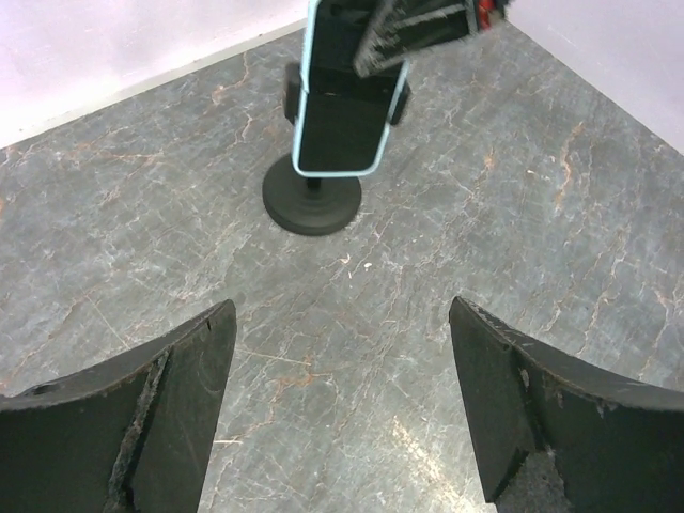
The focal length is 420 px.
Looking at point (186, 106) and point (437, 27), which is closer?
point (437, 27)

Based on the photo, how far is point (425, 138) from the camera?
1.803ft

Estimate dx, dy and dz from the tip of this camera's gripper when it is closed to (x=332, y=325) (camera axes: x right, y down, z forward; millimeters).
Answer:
(-14, 49, 268)

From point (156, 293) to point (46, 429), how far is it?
38.0 centimetres

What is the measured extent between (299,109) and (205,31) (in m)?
0.345

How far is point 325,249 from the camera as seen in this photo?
454 millimetres

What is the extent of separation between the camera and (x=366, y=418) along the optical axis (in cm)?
38.2

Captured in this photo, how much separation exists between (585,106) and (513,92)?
11.4 cm

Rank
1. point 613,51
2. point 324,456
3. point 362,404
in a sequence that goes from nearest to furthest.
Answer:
point 324,456 < point 362,404 < point 613,51

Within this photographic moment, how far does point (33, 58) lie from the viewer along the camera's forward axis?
1.432ft

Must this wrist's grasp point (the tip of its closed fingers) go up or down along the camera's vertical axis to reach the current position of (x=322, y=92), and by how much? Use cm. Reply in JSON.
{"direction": "up", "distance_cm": 13.7}

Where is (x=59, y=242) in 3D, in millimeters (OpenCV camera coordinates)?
(-290, -16, 416)

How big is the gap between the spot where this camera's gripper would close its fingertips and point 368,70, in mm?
200

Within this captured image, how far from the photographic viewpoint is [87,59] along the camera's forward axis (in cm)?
47.2

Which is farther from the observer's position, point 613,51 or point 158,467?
point 613,51

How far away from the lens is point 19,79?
442 mm

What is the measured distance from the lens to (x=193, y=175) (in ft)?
1.552

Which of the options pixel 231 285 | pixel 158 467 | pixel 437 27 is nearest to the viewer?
pixel 158 467

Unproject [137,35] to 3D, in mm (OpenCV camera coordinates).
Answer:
(-251, -264, 493)

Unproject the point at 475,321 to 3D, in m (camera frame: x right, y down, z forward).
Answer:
(0.037, 0.018, 0.121)

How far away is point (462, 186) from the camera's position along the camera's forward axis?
521 millimetres

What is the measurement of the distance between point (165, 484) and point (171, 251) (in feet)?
1.211

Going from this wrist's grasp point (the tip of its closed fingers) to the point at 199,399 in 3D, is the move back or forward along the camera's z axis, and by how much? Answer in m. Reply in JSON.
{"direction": "back", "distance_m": 0.037}

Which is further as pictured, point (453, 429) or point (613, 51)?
point (613, 51)

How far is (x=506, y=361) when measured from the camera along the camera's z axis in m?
0.097

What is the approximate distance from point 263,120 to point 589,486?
52.4 cm

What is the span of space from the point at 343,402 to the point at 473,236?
24.2 centimetres
